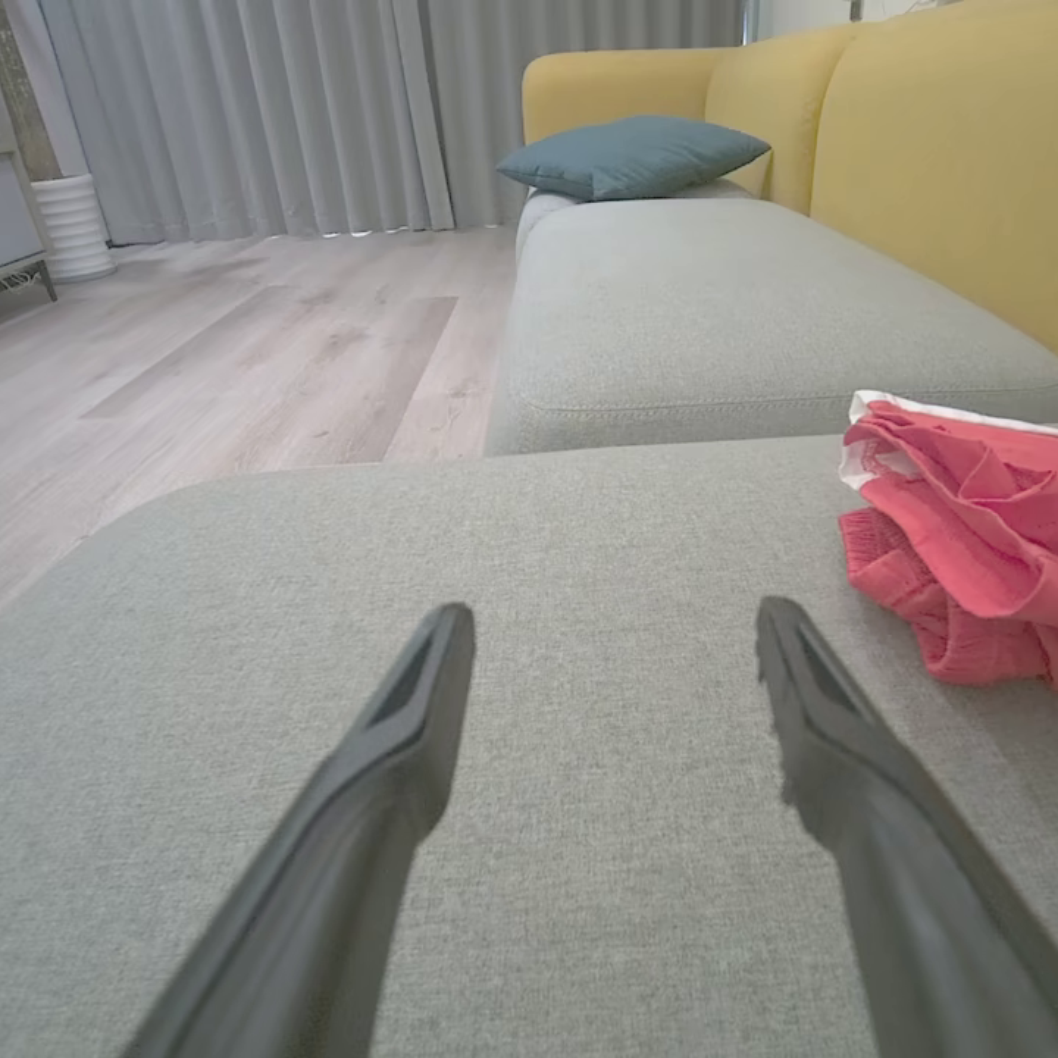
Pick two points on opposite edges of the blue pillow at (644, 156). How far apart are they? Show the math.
Actual size ≈ 65.9 cm
Edge pixels: (497, 168), (769, 147)
Size in the image = √((769 − 497)² + (168 − 147)²) = 273 px
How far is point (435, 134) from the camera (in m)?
3.259
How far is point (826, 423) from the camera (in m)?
0.632
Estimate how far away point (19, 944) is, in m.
0.198
